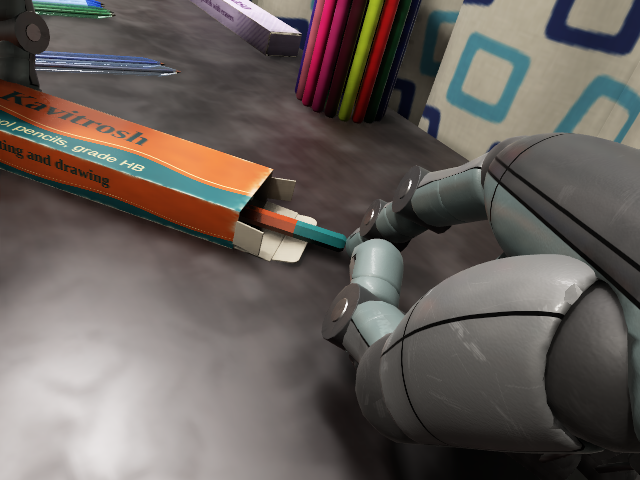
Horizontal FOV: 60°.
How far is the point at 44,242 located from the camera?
20.7 centimetres

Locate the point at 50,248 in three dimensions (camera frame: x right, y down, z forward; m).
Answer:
(-0.101, 0.003, 0.205)

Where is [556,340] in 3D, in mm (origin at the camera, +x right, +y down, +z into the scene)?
(36, 15, 83)

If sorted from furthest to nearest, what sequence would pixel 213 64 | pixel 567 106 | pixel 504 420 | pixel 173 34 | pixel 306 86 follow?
pixel 173 34 → pixel 213 64 → pixel 306 86 → pixel 567 106 → pixel 504 420

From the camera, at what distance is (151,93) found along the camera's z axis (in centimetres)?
34.6

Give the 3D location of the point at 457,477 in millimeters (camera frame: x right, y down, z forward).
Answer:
(41, 71, 165)

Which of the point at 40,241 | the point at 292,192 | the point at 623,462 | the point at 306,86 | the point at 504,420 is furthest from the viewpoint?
the point at 306,86

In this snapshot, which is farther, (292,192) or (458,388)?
(292,192)

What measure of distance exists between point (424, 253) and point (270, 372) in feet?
0.38

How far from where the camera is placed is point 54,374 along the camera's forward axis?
0.16 m

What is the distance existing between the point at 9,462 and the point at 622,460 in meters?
0.15

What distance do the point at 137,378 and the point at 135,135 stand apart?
12.9cm

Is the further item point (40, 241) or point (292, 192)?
point (292, 192)

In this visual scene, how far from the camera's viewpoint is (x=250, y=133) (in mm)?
333

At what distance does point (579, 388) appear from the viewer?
0.08m

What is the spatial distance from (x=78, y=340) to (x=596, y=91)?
1.073 ft

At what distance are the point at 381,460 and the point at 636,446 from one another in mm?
95

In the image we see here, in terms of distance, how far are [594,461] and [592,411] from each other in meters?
0.08

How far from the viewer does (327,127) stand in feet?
1.22

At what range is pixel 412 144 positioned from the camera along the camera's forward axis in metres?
0.38

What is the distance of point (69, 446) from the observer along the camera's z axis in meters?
0.14

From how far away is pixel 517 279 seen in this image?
90mm

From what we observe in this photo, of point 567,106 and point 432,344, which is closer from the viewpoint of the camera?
point 432,344
